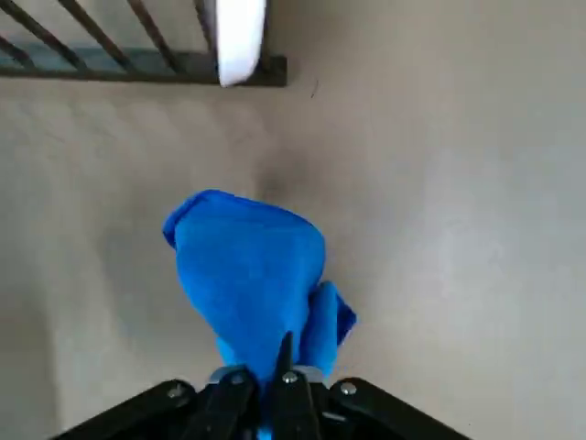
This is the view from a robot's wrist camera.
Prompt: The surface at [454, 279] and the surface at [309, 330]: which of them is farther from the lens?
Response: The surface at [454, 279] is further.

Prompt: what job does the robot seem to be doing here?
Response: picking up or moving a blue cloth

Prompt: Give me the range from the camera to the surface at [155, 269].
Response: The depth is 32.1 cm.

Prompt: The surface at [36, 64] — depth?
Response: It's 29.4 cm away.

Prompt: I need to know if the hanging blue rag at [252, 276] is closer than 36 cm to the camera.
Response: Yes

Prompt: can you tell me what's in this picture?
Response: a black gripper holds a blue cloth over a plain beige-grey surface, with part of a dark slatted rack and something white hanging on it at the top.

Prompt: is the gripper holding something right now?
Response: yes, it has a piece of cloth pinched in its jaws.

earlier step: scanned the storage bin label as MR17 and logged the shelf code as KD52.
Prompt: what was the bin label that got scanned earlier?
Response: it was MR17

